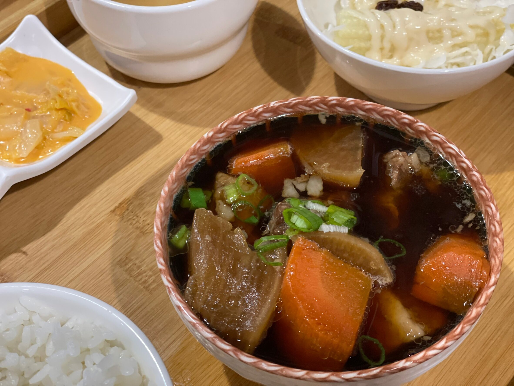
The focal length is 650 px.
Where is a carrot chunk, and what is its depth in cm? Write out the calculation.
Position in the image: (319, 308)
Endpoints: (317, 369), (322, 248)
Apparent size = √((322 - 317)² + (369 - 248)²) = 121 px
True size ≈ 4.8 cm
Distance from the camera = focal length · true size / apparent size = 650 · 4.8 / 121 = 25.8 cm
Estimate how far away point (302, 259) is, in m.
0.265
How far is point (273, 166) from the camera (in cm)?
30.7
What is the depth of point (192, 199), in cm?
29.2
